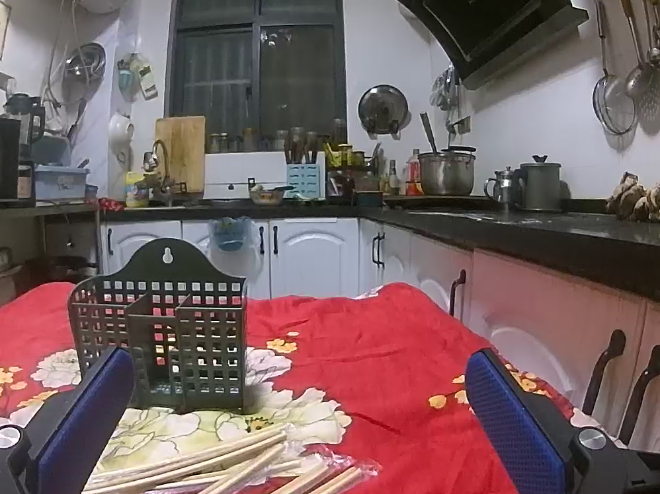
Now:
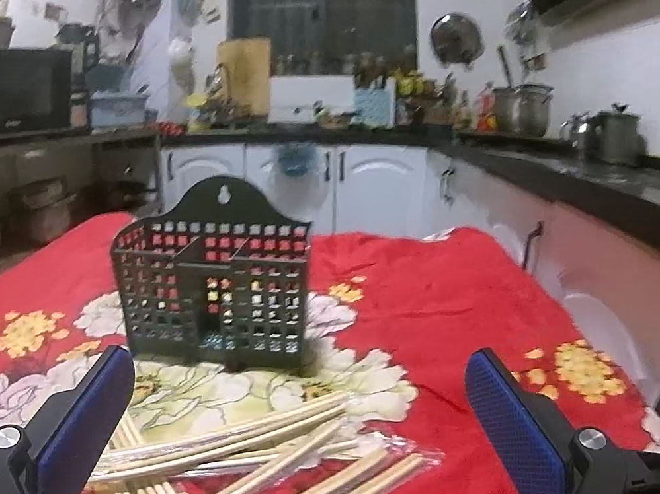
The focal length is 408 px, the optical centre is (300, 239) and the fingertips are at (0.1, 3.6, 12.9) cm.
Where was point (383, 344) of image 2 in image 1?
[318, 384]
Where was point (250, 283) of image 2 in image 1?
[195, 332]
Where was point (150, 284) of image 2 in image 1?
[104, 334]
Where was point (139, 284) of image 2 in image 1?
[93, 334]
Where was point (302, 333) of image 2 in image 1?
[243, 378]
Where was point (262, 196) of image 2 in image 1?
[203, 256]
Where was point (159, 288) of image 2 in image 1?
[112, 338]
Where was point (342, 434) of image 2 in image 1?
[285, 456]
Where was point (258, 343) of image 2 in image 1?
[204, 386]
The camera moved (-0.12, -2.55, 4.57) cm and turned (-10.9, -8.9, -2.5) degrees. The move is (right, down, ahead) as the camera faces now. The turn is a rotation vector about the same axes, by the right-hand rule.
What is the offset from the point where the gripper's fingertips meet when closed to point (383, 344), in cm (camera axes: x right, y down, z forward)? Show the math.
In image 1: (318, 384)
Lens distortion: too large to triangulate
Depth by eye ≈ 37.6 cm
Right of the camera ≈ 7.9 cm
Down from the camera ≈ 10.1 cm
Offset = (right, down, depth) − fingertips = (7.9, 10.1, 37.6) − (0.1, 3.6, 12.9) = (7.8, 6.5, 24.7) cm
Would closing now pinch that exact spot? no
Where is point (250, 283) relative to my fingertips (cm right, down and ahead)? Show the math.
In image 1: (195, 332)
Lens distortion: too large to triangulate
Depth by eye ≈ 33.1 cm
Right of the camera = (x − centre x) × depth / focal length = (250 − 300) × 33.1 / 408 = -4.1 cm
Down from the camera = (y − centre y) × depth / focal length = (283 − 239) × 33.1 / 408 = 3.6 cm
Offset = (right, down, depth) − fingertips = (-4.1, 3.6, 33.1) − (0.1, 3.6, 12.9) = (-4.2, 0.0, 20.2) cm
Would closing now pinch that exact spot? no
